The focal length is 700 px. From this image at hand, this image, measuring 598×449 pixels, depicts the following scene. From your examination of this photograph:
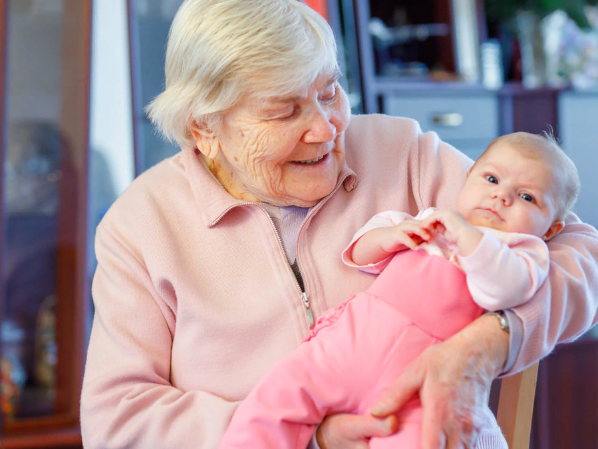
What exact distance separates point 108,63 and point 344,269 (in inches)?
56.5

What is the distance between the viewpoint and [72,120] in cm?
234

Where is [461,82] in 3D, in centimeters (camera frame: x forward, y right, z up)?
(284, 66, 58)

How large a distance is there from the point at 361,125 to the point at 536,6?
1945 mm

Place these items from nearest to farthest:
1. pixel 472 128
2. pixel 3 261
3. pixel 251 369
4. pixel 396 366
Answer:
pixel 396 366 → pixel 251 369 → pixel 3 261 → pixel 472 128

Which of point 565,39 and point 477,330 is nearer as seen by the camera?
point 477,330

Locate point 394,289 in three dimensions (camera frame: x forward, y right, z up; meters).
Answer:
(1.17, 0.16, -0.11)

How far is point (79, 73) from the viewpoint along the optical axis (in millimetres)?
2331

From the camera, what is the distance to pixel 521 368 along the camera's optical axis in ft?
3.93

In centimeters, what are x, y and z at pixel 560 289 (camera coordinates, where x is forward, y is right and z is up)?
(118, 44, -11)

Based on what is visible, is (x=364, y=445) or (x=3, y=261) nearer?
(x=364, y=445)

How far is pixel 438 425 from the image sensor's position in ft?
3.50

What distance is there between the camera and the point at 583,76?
10.9ft

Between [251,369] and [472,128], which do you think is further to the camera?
[472,128]

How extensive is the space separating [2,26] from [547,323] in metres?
1.89

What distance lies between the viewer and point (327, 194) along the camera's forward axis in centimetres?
137

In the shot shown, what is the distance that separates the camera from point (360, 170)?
145 centimetres

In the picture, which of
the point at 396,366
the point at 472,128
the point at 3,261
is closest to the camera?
the point at 396,366

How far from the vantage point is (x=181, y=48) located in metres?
1.34

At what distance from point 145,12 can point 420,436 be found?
6.17 feet

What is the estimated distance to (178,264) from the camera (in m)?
1.35

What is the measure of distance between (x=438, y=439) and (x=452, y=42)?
2340 mm

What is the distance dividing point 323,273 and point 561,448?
1.83m
